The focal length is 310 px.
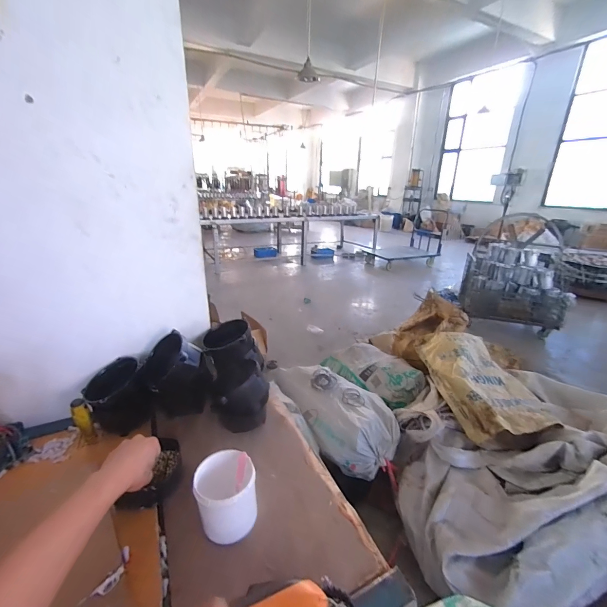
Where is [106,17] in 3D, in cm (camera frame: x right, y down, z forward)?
(-36.8, -53.6, 57.8)

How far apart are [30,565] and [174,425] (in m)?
0.443

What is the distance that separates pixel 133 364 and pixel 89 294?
19.9 cm

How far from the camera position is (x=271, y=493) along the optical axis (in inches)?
22.84

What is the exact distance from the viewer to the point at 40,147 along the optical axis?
0.602 meters

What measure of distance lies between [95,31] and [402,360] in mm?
1978

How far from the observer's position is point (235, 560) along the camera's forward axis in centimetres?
48.7

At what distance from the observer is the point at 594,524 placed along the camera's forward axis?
0.982 meters

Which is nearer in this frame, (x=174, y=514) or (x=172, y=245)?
(x=174, y=514)

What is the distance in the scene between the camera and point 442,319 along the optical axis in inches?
79.80

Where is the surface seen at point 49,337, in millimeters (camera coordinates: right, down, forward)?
(-582, 77, 707)

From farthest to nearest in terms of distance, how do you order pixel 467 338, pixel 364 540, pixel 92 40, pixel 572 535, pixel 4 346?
pixel 467 338 → pixel 572 535 → pixel 4 346 → pixel 92 40 → pixel 364 540

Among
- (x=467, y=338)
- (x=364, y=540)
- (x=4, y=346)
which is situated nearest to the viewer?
(x=364, y=540)

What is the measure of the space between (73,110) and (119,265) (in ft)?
1.037

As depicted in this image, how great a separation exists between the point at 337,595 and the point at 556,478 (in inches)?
49.57

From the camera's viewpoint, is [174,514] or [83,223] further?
[83,223]

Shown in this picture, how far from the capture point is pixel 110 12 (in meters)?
0.579

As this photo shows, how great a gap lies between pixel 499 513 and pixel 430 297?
1.288 metres

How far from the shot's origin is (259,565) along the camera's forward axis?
1.579 ft

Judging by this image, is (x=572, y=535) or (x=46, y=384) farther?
(x=572, y=535)

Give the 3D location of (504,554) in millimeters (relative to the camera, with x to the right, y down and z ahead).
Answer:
(649, 811, 995)

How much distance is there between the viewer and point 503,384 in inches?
61.70

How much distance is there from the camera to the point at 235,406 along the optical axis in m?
0.667
